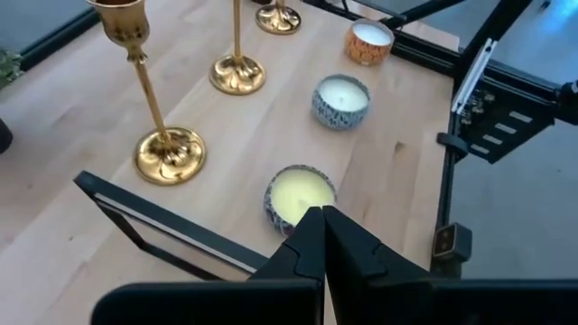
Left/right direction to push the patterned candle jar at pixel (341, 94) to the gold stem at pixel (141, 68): left.
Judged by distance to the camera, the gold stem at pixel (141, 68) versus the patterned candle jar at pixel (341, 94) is closer.
